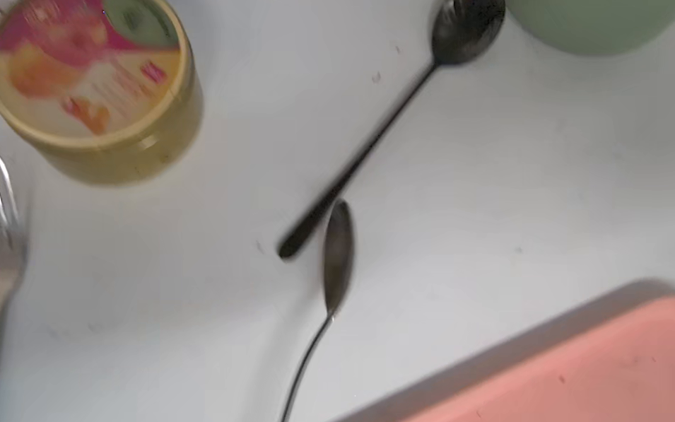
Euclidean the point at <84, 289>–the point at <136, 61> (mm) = 112
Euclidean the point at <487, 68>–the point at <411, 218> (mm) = 113
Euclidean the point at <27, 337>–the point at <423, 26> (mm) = 287
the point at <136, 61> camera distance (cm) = 25.7
